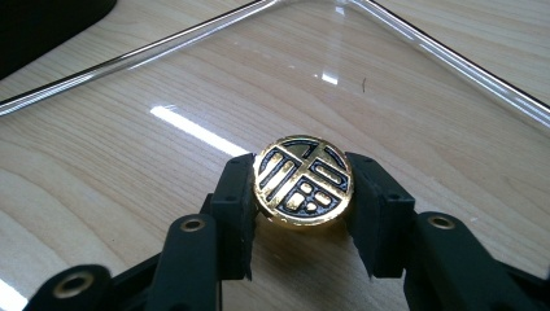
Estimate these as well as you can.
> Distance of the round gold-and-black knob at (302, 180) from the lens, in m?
0.085 meters.
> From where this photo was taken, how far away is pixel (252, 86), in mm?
152 millimeters.
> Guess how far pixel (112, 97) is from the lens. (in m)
0.145 meters.
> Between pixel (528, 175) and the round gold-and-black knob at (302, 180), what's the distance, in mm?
112 millimeters.
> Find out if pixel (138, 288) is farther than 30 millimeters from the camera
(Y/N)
Y.
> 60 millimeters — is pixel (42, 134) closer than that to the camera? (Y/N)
N.
